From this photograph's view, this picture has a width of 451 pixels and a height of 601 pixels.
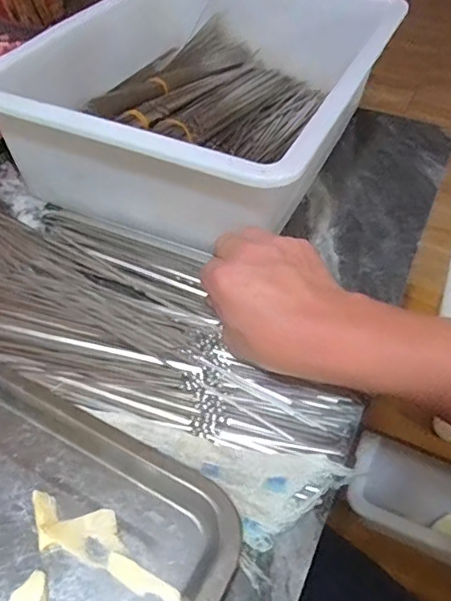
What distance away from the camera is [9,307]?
452 mm

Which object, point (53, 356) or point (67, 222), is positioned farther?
point (67, 222)

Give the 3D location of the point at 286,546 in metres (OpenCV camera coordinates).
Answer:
(0.038, 0.155, 0.343)

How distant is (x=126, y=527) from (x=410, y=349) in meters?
0.211

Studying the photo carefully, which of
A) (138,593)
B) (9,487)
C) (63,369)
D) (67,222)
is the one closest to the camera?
(138,593)

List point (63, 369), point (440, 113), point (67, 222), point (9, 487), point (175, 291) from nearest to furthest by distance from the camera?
1. point (9, 487)
2. point (63, 369)
3. point (175, 291)
4. point (67, 222)
5. point (440, 113)

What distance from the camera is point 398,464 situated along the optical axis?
2.300ft

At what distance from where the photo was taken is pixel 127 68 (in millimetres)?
686

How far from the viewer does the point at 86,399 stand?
0.396 meters

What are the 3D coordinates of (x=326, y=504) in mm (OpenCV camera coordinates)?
(67, 135, 361)

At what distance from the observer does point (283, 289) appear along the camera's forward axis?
0.364m

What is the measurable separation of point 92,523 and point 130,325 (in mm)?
156

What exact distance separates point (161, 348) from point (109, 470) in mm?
102

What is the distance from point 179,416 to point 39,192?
0.297 m

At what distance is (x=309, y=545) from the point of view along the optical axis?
1.134 feet

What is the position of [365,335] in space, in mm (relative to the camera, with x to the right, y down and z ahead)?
(88, 22, 345)

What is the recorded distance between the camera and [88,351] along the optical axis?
0.428 meters

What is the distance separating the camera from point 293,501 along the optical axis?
1.160 feet

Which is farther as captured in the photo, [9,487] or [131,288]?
[131,288]

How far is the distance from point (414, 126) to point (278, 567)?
554mm

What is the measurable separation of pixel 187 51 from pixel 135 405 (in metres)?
0.520

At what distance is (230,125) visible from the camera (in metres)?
0.609

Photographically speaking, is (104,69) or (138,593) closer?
(138,593)
